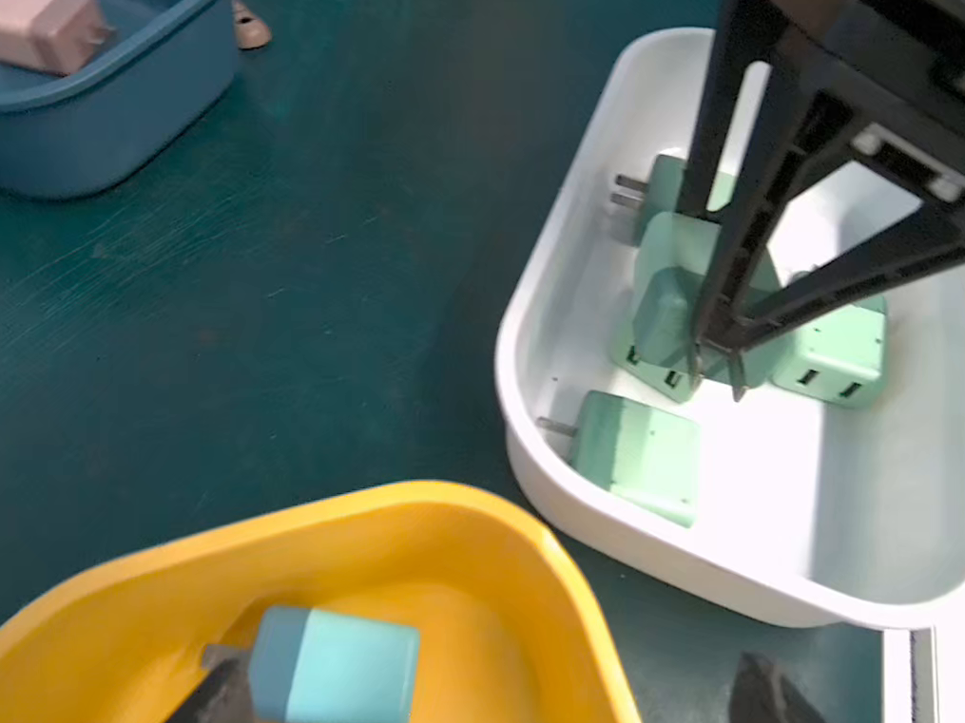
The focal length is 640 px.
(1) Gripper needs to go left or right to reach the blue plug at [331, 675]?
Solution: My answer: left.
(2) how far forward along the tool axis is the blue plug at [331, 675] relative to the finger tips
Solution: Around 44 millimetres to go.
